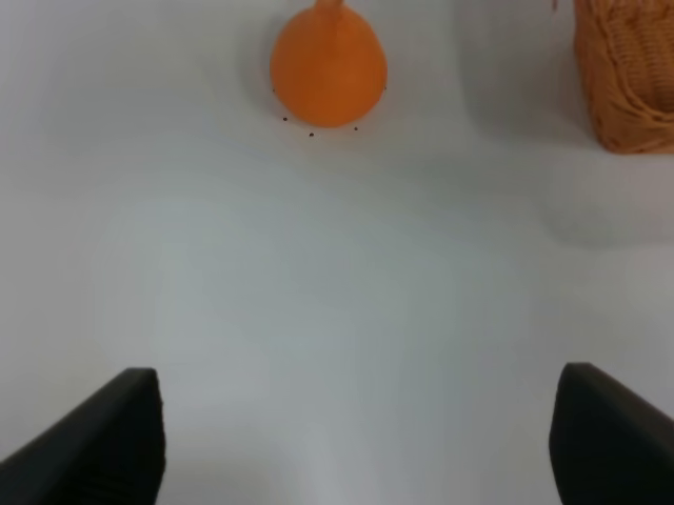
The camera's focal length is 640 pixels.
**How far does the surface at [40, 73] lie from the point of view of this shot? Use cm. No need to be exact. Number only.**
49

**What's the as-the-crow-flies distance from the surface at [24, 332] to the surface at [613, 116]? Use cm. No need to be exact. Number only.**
41

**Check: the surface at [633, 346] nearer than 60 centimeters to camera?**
Yes.

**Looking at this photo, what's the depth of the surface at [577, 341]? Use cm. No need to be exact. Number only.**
43

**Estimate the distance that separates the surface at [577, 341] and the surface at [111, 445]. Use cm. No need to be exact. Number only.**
38

